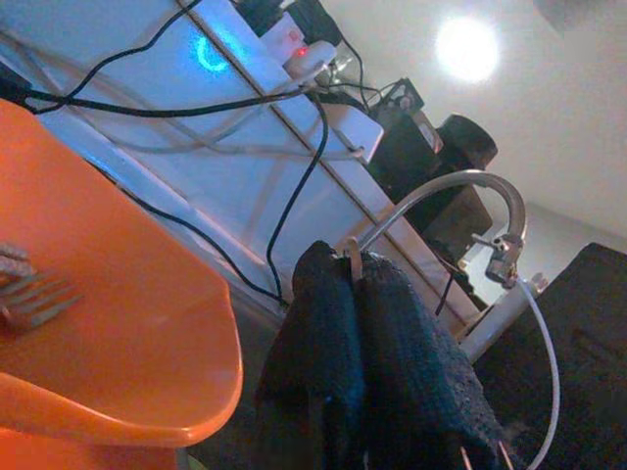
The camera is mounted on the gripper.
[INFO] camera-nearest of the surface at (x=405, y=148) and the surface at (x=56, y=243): The surface at (x=56, y=243).
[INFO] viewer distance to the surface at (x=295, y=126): 50.3cm.
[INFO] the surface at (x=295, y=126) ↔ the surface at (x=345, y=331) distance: 46.8cm.
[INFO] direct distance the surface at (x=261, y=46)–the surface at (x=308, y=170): 15.0cm.
